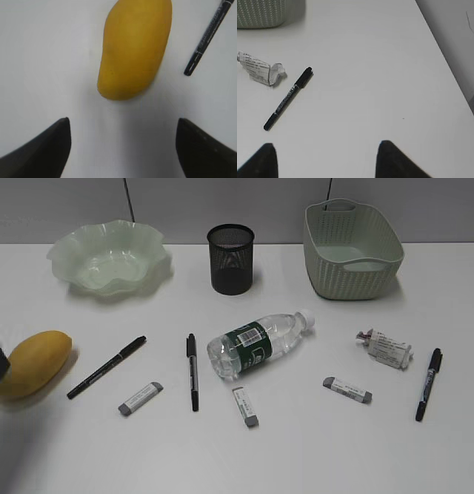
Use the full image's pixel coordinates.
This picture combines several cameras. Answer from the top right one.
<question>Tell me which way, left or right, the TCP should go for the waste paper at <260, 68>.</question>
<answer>The answer is left.</answer>
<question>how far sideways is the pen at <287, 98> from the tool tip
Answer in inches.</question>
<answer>It comes to 2.3 in left.</answer>
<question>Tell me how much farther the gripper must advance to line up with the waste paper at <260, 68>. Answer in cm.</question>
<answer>Around 31.4 cm forward.</answer>
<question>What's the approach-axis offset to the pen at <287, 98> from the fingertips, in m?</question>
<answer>Approx. 0.288 m.</answer>
